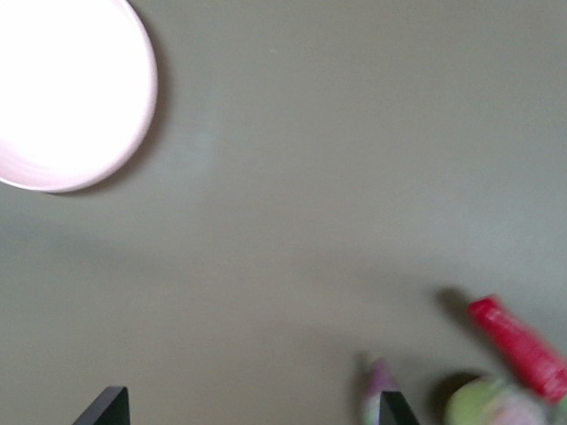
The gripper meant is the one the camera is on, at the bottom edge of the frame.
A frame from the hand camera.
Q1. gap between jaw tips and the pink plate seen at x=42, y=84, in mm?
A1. approx. 370 mm

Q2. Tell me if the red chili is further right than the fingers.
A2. yes

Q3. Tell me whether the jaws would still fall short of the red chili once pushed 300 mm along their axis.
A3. no

